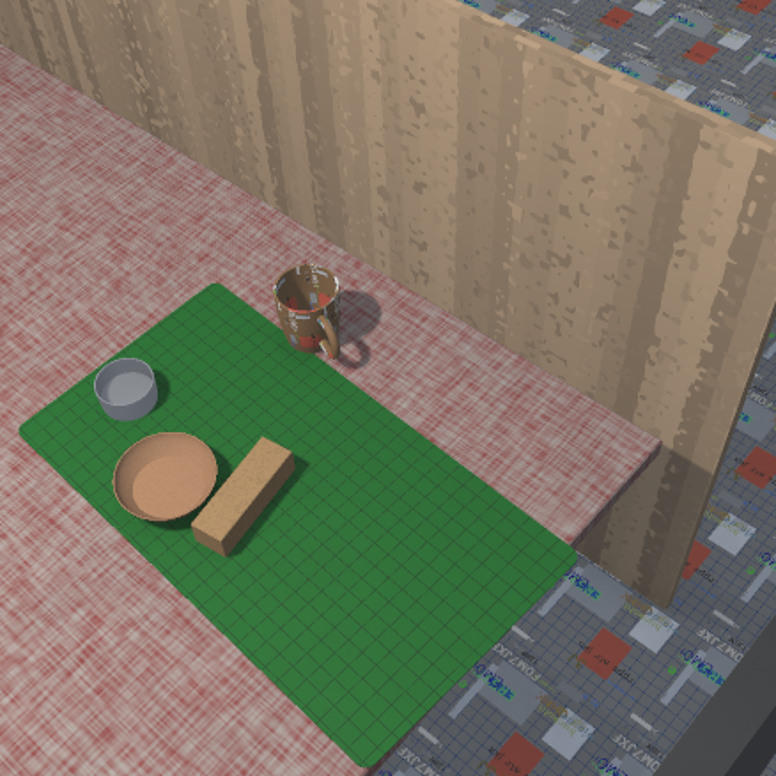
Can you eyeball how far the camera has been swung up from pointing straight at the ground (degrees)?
38°
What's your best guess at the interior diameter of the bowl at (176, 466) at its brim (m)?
0.108 m
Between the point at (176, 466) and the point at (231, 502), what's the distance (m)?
0.096 m
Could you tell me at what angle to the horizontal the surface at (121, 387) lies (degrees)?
1°
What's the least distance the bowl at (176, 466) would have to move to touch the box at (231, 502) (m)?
0.007 m
